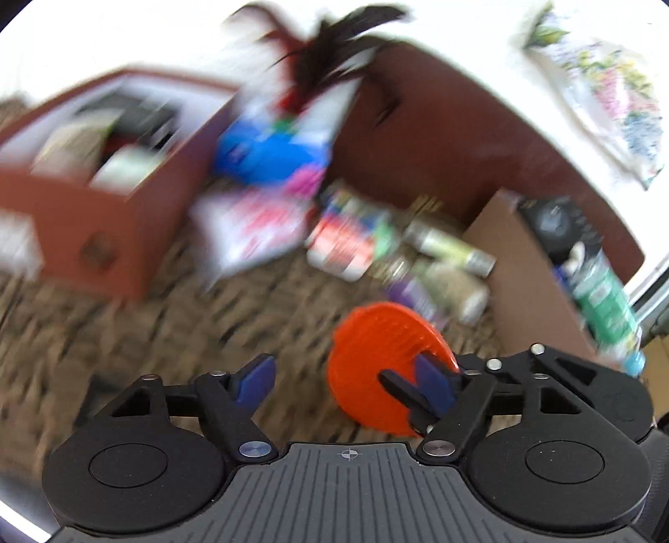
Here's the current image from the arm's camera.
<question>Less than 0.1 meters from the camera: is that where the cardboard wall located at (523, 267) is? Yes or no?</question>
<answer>no</answer>
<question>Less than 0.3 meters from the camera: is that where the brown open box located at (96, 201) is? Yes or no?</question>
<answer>yes</answer>
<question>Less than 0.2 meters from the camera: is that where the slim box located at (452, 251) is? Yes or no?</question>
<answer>no</answer>
